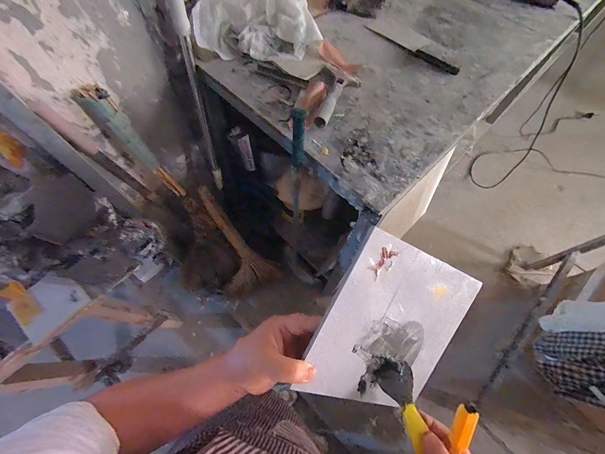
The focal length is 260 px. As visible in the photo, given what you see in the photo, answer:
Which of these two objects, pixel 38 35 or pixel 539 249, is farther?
pixel 539 249

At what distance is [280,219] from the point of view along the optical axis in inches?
40.72

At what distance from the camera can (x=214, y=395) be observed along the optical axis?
302 millimetres

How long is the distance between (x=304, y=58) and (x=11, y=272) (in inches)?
32.26

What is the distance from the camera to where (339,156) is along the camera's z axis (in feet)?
1.718

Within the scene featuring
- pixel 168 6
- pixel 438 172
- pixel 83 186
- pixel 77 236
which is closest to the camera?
pixel 168 6

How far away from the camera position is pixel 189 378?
0.317 meters

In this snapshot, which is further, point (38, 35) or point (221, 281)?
point (221, 281)

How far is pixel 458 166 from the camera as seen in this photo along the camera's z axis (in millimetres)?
1424

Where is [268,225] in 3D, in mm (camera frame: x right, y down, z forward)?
(-132, -8, 1029)

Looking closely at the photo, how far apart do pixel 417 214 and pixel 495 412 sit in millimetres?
752

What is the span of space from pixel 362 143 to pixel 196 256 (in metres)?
0.792

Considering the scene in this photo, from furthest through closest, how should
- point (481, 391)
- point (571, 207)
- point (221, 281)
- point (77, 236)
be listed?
point (571, 207) > point (221, 281) > point (481, 391) > point (77, 236)

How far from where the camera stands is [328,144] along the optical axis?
0.535 m

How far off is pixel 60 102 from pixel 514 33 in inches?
43.48

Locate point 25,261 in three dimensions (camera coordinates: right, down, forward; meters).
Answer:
(-0.607, 0.076, 0.579)

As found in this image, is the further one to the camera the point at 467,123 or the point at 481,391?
the point at 481,391

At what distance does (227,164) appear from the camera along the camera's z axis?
0.866 m

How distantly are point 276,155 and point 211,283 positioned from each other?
0.623 m

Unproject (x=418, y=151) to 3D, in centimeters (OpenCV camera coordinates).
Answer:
(23.4, -15.3, 53.3)

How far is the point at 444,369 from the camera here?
3.150 feet

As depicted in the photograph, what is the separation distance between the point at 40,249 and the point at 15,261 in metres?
0.045

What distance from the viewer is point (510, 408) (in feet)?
2.607
